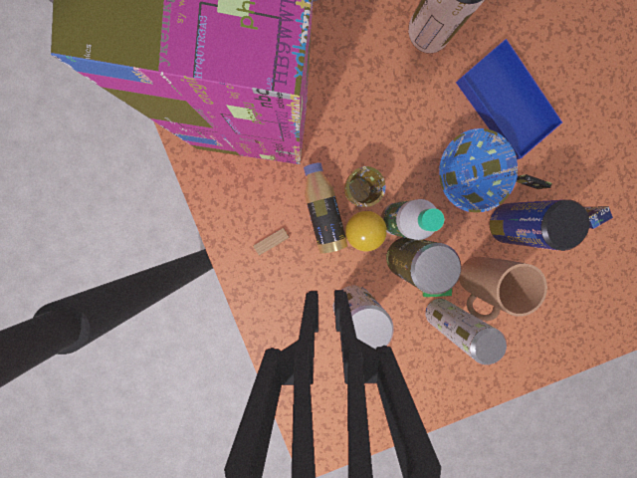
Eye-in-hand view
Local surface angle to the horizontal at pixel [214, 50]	0°
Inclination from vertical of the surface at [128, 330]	90°
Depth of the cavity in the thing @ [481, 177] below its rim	4.5 cm
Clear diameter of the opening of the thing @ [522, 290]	7.3 cm
